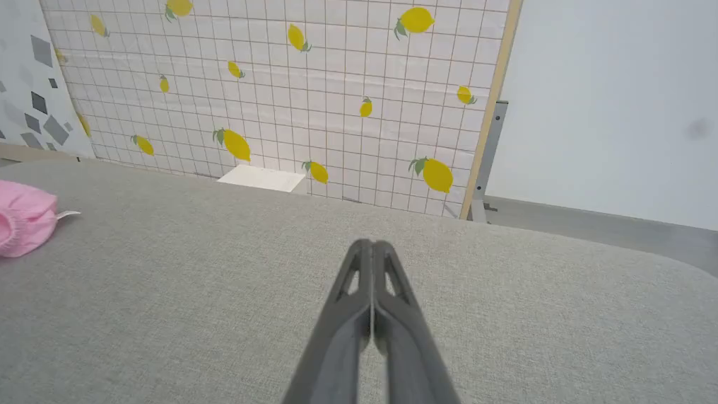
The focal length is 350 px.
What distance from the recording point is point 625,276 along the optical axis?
363mm

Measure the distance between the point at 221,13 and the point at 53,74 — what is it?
0.653m

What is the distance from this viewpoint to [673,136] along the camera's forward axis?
88.9 centimetres

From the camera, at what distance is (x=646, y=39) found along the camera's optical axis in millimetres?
812

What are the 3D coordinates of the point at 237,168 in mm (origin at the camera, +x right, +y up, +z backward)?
(-359, 97, -1043)

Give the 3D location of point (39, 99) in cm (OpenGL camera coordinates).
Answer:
(-105.1, 33.9, -113.6)

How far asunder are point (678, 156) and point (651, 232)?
241 mm

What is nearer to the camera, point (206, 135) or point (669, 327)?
point (669, 327)

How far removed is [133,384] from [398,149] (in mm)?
772

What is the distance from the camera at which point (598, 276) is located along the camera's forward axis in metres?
0.360

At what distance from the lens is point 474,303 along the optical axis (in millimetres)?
307

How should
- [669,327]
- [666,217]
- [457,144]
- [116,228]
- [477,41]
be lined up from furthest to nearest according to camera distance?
1. [666,217]
2. [457,144]
3. [477,41]
4. [116,228]
5. [669,327]

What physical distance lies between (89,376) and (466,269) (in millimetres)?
322

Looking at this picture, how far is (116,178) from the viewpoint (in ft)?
1.653

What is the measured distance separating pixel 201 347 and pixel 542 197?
1047mm

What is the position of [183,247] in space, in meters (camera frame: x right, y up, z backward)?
(-0.179, -0.047, -0.357)

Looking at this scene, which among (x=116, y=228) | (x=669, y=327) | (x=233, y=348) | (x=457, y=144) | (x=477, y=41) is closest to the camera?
(x=233, y=348)

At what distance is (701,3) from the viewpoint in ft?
2.470

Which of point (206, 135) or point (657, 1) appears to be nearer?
point (657, 1)

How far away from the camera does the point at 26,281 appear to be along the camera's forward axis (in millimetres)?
305

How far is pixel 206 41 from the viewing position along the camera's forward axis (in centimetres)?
90.4

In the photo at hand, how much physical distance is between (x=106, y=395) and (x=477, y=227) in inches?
15.46

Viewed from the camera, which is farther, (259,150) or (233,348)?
(259,150)
